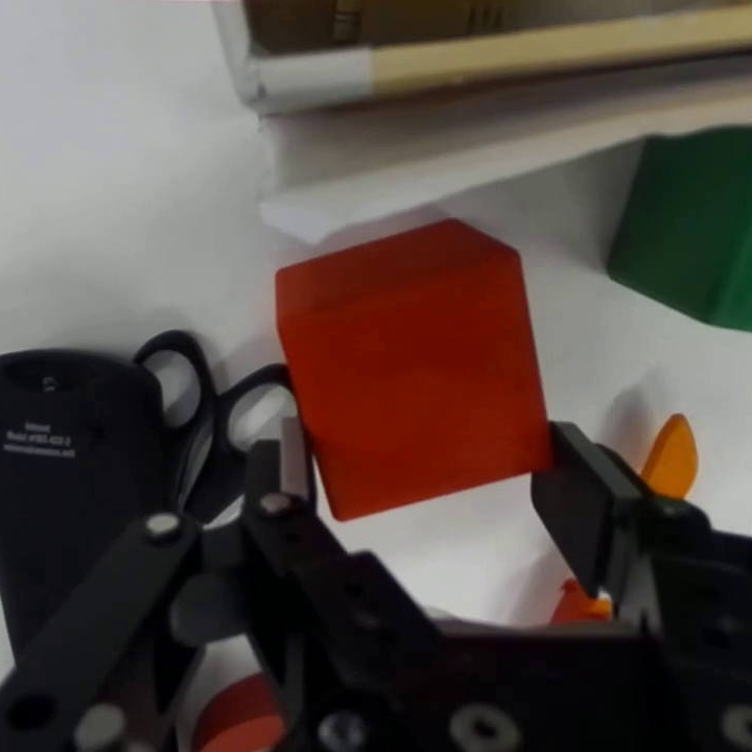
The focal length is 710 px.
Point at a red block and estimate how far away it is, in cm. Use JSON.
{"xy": [422, 388], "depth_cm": 15.5}
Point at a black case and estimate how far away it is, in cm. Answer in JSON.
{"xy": [66, 461], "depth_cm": 17.3}
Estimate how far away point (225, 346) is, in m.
0.196
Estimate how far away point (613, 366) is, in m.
0.199
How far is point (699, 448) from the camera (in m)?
0.207
